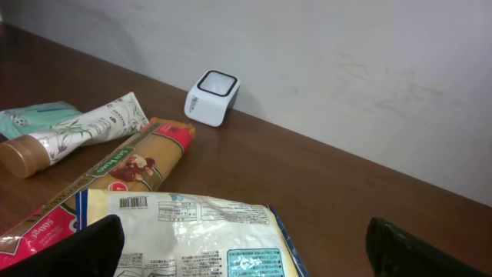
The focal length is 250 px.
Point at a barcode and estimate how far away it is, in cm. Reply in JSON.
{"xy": [137, 201], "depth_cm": 25.1}
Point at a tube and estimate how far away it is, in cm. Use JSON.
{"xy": [33, 151], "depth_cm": 29.4}
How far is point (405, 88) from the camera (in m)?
0.519
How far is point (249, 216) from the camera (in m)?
0.294
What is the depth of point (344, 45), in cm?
52.5
